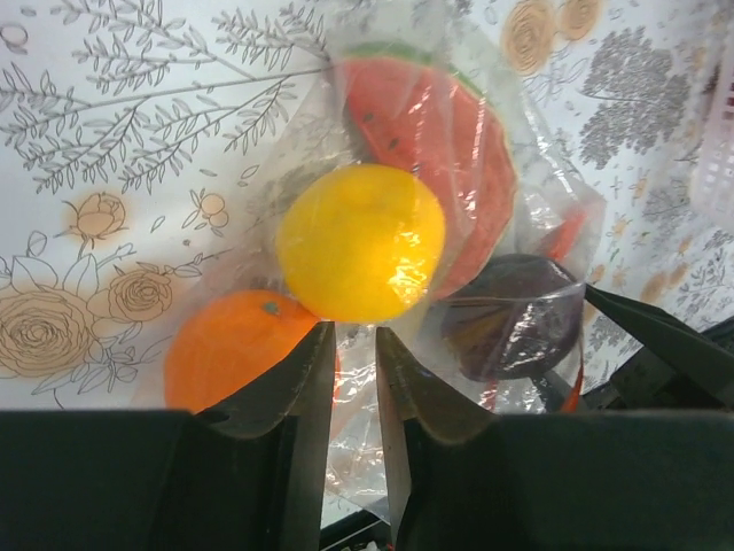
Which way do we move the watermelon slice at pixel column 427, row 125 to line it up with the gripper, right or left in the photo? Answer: left
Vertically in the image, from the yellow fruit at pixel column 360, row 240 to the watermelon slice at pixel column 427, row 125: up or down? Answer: up
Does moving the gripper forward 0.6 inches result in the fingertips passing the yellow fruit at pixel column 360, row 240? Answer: no
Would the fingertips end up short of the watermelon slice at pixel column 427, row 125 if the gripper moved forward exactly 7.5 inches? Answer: no
